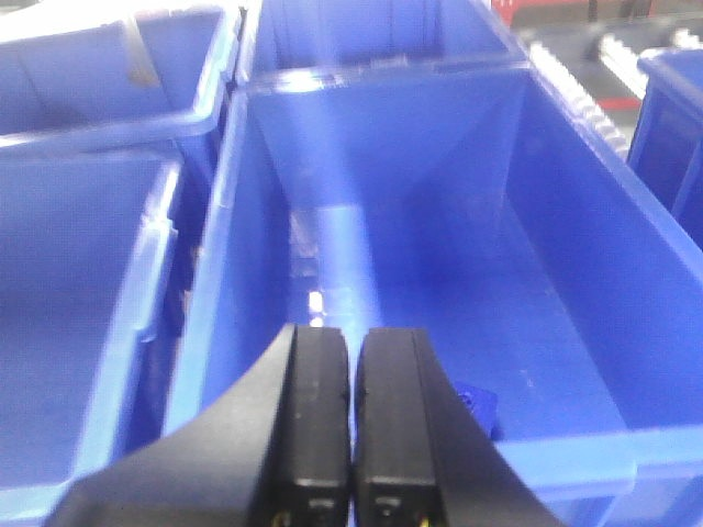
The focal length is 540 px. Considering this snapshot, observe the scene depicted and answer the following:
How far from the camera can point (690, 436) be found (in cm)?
27.1

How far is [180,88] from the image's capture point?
0.830m

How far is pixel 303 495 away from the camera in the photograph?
8.1 centimetres

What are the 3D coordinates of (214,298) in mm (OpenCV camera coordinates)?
(-84, 39, 367)

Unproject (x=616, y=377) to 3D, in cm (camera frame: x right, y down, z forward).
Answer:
(23.4, 11.5, 46.1)

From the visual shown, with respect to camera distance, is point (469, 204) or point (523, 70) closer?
point (523, 70)

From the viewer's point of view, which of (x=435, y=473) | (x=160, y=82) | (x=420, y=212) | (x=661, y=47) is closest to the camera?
(x=435, y=473)

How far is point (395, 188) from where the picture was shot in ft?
2.299

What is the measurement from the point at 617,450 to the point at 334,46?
852 millimetres

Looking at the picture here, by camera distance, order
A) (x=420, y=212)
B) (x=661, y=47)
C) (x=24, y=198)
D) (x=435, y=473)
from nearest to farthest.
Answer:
(x=435, y=473) < (x=24, y=198) < (x=420, y=212) < (x=661, y=47)

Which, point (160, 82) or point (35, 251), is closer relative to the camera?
point (35, 251)

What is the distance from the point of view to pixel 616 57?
40.63 inches

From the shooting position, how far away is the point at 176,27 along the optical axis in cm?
79.5

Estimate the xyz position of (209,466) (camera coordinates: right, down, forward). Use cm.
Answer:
(-1.6, 2.8, 6.9)

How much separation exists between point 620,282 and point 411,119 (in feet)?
0.988

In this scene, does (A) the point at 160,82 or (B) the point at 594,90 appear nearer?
(A) the point at 160,82

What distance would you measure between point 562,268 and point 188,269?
368 mm

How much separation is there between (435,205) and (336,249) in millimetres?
150

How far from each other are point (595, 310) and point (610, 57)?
2.478ft

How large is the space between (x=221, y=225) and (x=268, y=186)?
21.8cm

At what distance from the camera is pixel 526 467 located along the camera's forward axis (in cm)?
26.4

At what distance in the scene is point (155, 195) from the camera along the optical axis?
18.74 inches

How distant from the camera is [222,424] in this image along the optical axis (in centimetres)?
8.1
